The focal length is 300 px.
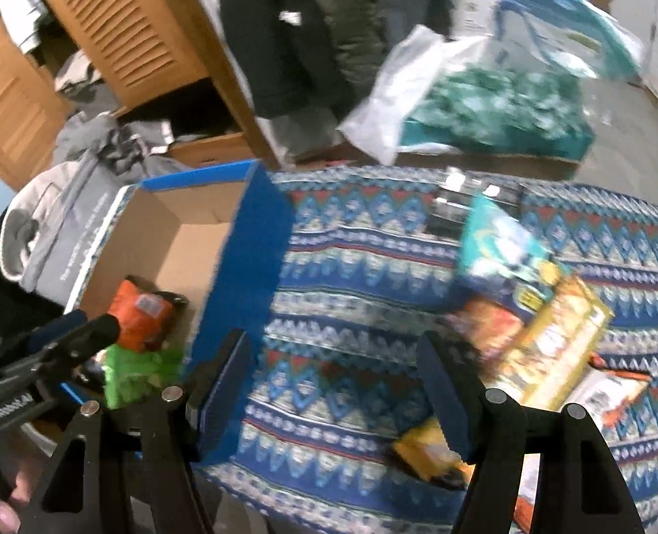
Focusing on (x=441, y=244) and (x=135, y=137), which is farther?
(x=135, y=137)

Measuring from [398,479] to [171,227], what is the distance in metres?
0.461

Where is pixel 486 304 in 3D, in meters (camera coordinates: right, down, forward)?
(0.138, 0.034, 0.238)

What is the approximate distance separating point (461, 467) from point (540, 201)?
29.0 centimetres

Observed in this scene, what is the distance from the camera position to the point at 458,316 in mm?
244

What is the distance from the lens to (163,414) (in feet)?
0.216

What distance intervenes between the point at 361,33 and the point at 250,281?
0.406 meters

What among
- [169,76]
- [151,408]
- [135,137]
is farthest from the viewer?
[135,137]

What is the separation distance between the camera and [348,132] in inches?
19.98

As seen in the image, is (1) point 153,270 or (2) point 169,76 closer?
(1) point 153,270

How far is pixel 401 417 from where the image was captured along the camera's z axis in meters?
0.246

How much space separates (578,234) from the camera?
0.846ft

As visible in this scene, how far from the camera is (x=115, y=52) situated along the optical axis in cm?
50.4

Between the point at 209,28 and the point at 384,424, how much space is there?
0.847m

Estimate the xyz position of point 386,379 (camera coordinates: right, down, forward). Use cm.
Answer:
(5.3, 10.5, 26.4)

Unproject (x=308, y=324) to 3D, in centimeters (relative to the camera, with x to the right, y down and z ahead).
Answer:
(-2.1, 5.8, 30.0)

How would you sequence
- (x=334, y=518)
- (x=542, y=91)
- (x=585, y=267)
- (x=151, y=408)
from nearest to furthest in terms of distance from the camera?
(x=151, y=408) < (x=334, y=518) < (x=585, y=267) < (x=542, y=91)

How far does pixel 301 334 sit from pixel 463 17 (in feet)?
2.227

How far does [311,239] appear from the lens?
36.1 centimetres

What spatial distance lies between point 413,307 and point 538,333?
0.128m

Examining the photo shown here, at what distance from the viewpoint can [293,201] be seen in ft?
1.279

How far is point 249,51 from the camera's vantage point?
1.454 feet

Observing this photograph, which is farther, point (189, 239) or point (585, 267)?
point (189, 239)
